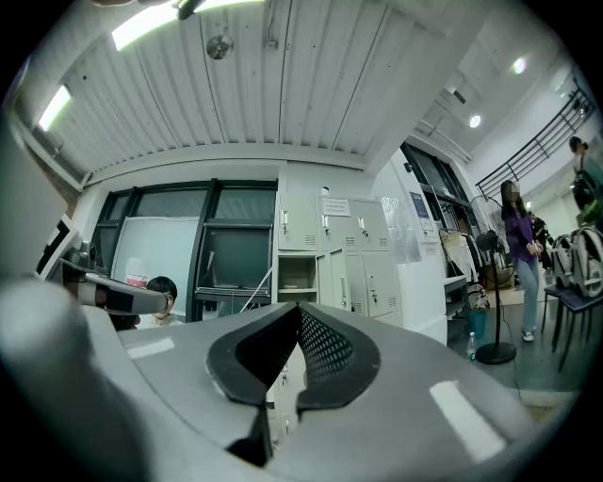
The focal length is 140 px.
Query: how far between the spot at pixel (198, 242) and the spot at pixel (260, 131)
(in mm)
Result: Around 1524 millimetres, point to point.
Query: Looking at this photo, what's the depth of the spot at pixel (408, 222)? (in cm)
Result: Around 124.2 centimetres.
